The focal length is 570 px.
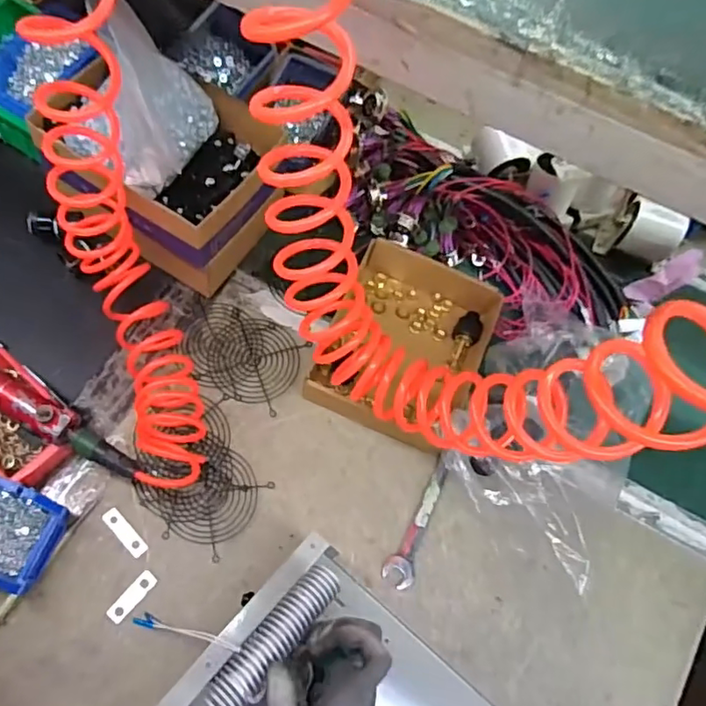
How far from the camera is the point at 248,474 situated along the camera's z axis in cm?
63.7

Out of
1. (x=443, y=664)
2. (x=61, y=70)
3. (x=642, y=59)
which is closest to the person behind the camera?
(x=642, y=59)

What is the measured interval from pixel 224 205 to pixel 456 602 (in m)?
0.504

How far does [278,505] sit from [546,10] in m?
0.484

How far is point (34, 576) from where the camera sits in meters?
0.519

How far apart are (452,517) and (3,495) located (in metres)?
0.501

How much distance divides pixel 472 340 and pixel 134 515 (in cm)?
46.0

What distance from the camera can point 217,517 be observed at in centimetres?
60.9

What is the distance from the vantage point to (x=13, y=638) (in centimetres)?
51.5

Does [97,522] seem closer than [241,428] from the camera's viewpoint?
Yes

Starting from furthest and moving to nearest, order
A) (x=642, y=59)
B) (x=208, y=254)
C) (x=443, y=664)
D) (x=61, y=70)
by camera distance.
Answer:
(x=61, y=70), (x=208, y=254), (x=443, y=664), (x=642, y=59)

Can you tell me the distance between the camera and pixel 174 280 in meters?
0.729

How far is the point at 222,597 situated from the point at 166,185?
470 millimetres

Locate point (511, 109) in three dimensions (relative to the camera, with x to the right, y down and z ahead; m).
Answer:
(0.098, -0.156, 0.431)

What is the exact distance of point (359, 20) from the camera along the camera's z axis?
428 millimetres

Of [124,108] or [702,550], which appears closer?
[124,108]

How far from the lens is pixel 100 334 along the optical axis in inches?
27.65

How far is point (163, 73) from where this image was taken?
66.6 centimetres

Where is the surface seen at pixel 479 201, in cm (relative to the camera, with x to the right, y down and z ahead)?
(14.2, -17.6, 76.8)

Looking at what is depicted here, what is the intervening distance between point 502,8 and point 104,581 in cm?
59.6

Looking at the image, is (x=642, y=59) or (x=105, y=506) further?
(x=105, y=506)

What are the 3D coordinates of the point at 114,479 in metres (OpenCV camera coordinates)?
(-0.278, 0.148, 0.607)

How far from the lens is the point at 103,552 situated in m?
0.567
